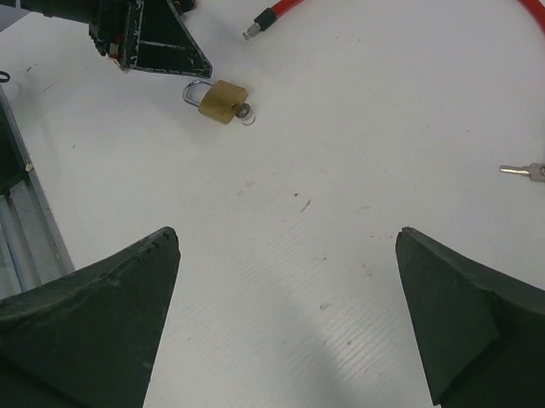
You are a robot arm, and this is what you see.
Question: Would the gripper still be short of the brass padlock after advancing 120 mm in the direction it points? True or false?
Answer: true

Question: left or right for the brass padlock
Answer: left

